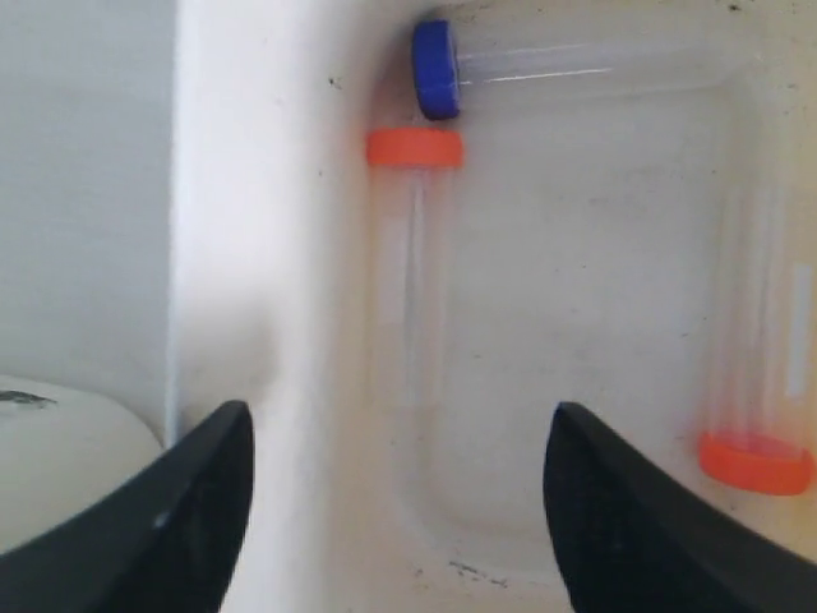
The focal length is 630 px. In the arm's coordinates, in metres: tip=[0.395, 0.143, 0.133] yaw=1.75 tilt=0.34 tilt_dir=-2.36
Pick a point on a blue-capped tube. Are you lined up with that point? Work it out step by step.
Blue-capped tube: at (549, 61)
Going straight down, the gripper lands at: (465, 338)
Error right in the image ≈ 0.027 m
Error up in the image ≈ 0.107 m
Image right, in the arm's axes = (cos(yaw), sin(yaw)) = (cos(1.75), sin(1.75)) = (-0.178, 0.984)
Image up, in the arm's axes = (-sin(yaw), cos(yaw)) = (-0.984, -0.178)
Move = error right × image right + error up × image up = 0.027 × (-0.178, 0.984) + 0.107 × (-0.984, -0.178) = (-0.110, 0.008) m
New position = tip + move = (0.395, 0.143) + (-0.110, 0.008) = (0.285, 0.151) m
Length of the move = √((-0.110)² + 0.008²) = 0.110 m
Lined up (within 0.02 m)? 0.110 ≥ 0.02, so no
